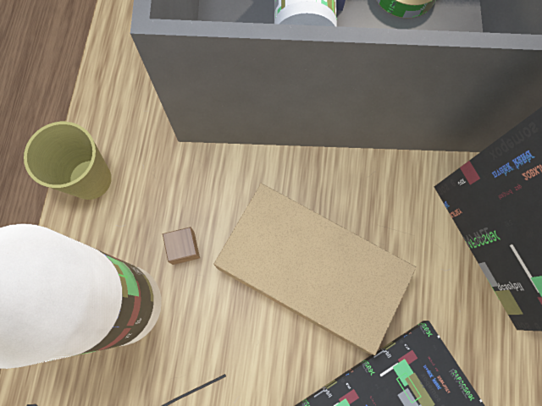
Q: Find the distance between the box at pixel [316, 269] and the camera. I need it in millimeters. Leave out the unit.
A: 472
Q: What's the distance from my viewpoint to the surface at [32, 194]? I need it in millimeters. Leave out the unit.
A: 1177
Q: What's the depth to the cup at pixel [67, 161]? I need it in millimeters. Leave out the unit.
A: 525
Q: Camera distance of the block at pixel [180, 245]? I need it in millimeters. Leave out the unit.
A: 498
